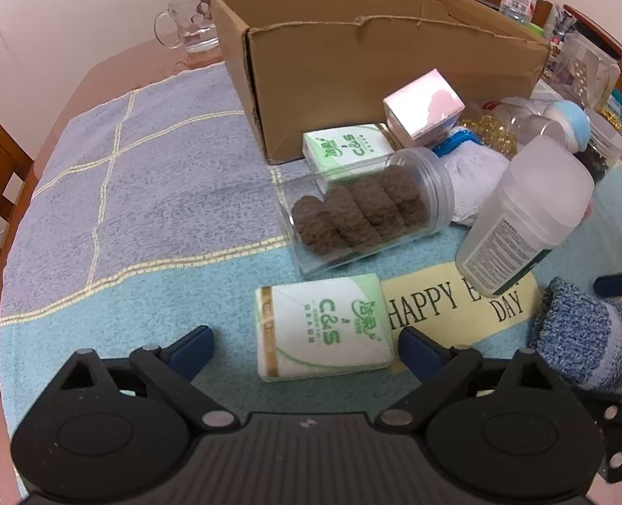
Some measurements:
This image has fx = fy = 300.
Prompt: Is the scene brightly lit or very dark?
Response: Brightly lit

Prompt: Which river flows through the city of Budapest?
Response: The Danube

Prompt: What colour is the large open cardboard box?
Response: The cardboard box is brown.

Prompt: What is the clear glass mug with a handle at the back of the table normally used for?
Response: Holding drinks

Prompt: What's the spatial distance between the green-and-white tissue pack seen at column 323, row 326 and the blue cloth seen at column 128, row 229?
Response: Approximately 0.153 m.

